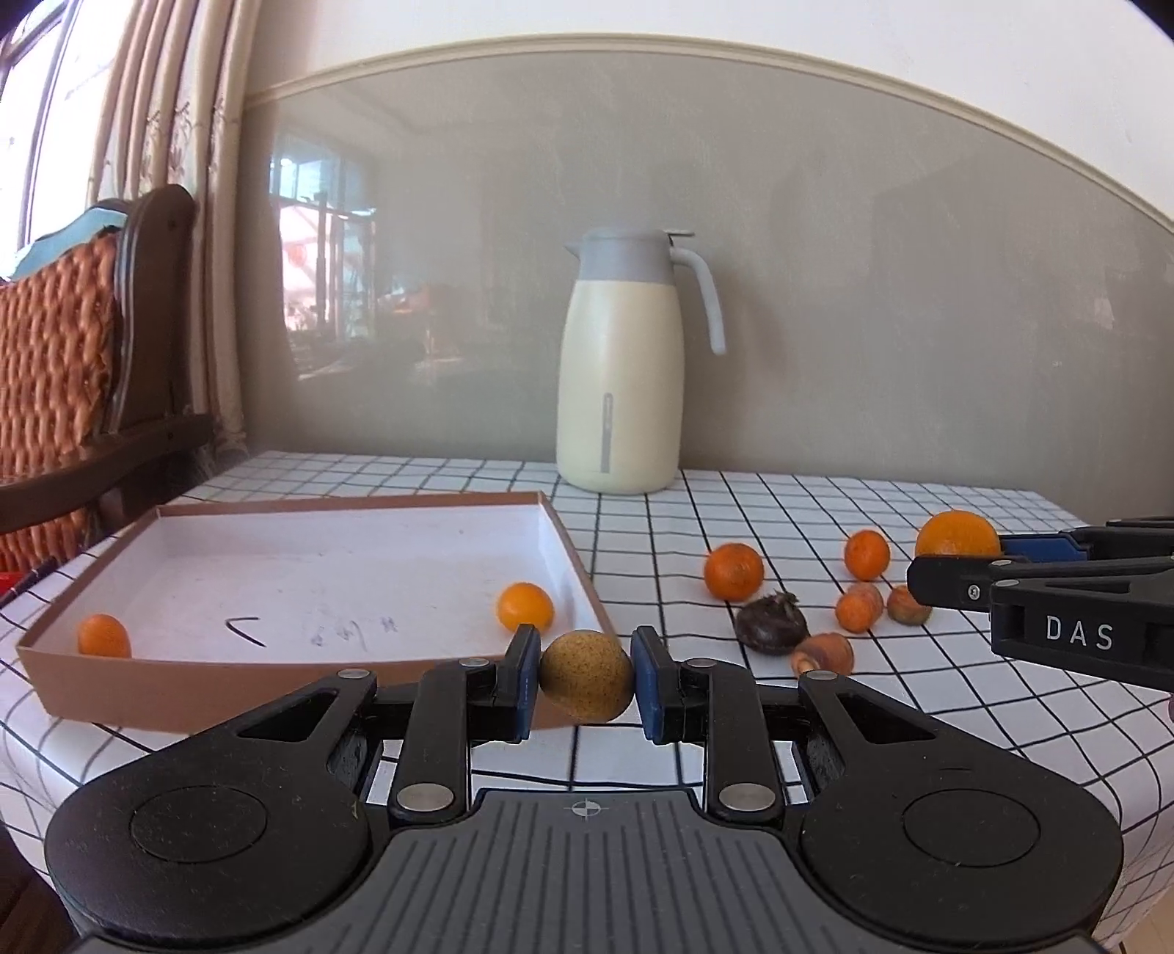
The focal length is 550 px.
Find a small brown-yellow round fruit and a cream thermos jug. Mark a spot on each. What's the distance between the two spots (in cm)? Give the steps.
Small brown-yellow round fruit: at (585, 674), depth ≈ 13.0 cm
Cream thermos jug: at (621, 376), depth ≈ 52.4 cm
Offset in the image plane ≈ 17.2 cm
Depth offset = 52.4 − 13.0 = 39.4 cm
Distance = √(offset in the image plane² + depth offset²) = √(17.2² + 39.4²) = 43.0 cm
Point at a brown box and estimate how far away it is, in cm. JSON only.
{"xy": [238, 604], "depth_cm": 31.8}
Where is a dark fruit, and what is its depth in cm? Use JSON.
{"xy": [772, 624], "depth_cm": 30.1}
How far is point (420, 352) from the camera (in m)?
0.670
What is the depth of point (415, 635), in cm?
31.2
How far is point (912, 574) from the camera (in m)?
0.179
